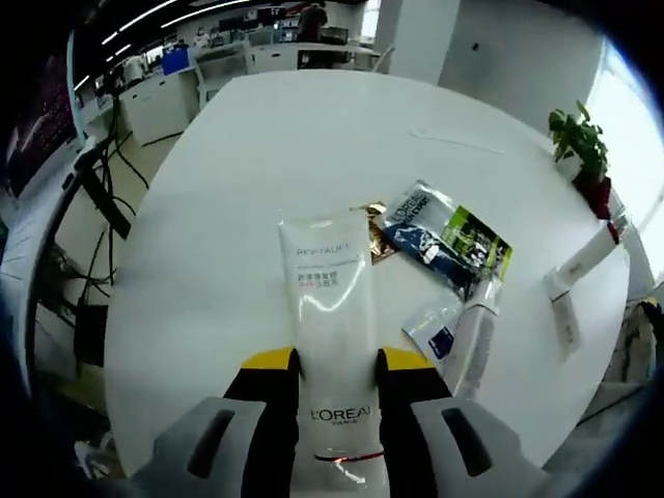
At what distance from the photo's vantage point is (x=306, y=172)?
26.1cm

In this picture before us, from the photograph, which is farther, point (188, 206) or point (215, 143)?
point (215, 143)

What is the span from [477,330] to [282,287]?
16.1 cm

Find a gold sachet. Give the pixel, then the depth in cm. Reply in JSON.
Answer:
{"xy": [379, 242], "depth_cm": 20.8}

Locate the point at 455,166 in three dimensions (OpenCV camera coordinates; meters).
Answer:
(0.200, -0.137, 0.311)

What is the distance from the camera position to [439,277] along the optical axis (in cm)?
19.4

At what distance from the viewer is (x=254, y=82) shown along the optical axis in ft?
1.73

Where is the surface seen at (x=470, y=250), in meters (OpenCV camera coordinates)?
(0.148, 0.002, 0.210)

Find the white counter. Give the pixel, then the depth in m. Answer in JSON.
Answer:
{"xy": [259, 156], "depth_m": 0.279}

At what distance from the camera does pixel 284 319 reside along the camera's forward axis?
16.4 cm

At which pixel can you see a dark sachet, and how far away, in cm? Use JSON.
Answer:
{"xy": [441, 239], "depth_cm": 21.4}

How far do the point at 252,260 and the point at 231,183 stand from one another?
4.77 inches

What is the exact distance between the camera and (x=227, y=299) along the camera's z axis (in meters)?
0.17

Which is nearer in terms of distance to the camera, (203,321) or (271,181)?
(203,321)

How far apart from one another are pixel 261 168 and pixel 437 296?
253 millimetres

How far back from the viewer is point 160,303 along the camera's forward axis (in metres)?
0.15

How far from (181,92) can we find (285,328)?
7.808 ft

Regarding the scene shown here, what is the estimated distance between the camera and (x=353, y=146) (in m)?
0.30

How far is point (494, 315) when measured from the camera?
0.14 m
